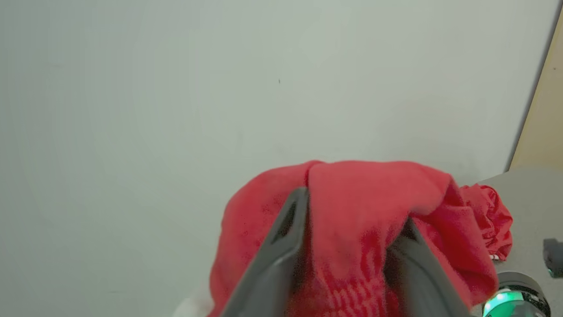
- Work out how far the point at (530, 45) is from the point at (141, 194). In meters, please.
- That's roughly 1.598 m.
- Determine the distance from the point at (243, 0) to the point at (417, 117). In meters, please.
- 0.647 m
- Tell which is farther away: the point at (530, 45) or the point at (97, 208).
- The point at (530, 45).
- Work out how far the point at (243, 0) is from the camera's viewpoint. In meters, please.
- Maybe 0.598 m.
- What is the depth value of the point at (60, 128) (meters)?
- 0.524 m, roughly.
